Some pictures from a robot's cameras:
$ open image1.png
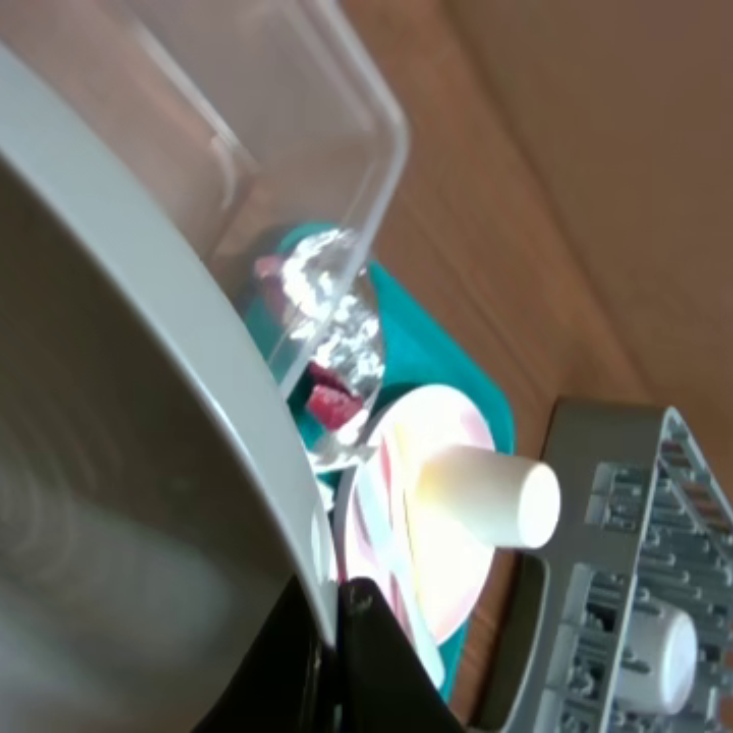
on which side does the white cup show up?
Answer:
right
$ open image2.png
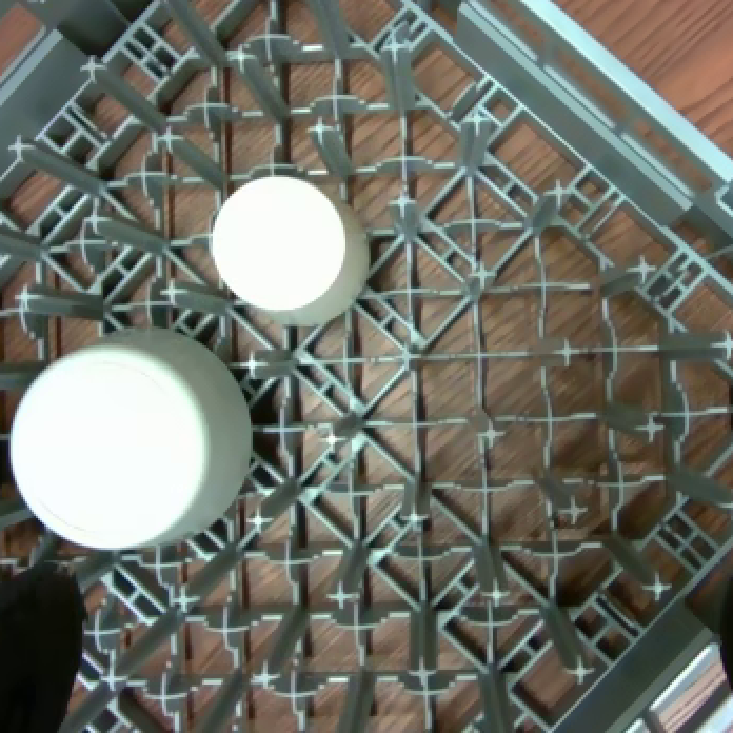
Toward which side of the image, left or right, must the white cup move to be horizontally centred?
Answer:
right
